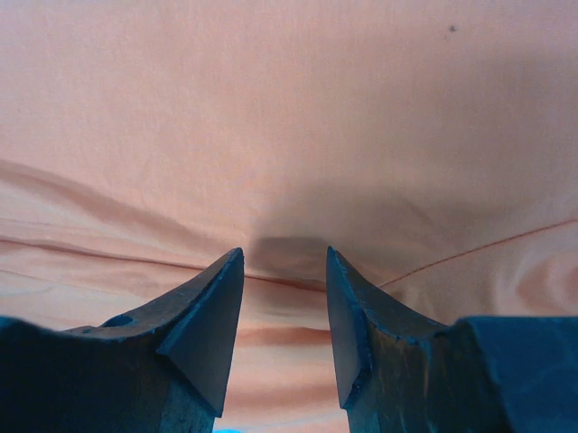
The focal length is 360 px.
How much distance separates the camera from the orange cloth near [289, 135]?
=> Roughly 14.6 cm
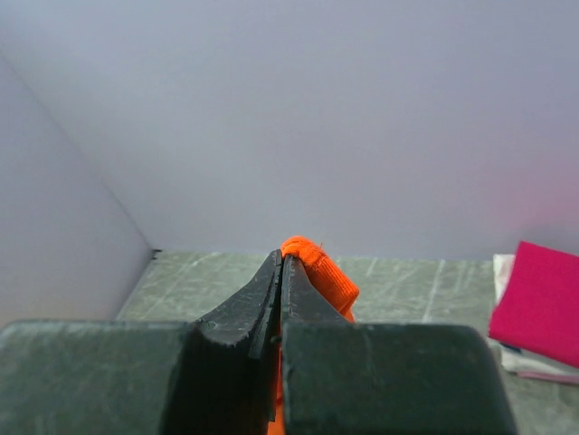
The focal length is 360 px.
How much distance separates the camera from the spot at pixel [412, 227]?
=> Roughly 76.6 cm
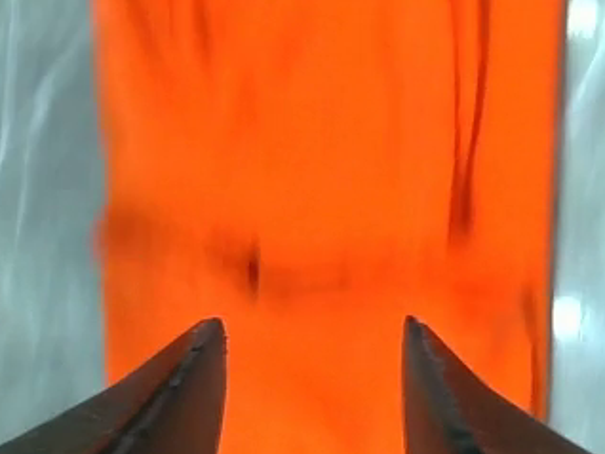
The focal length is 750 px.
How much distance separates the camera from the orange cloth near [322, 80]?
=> Roughly 29.5 cm
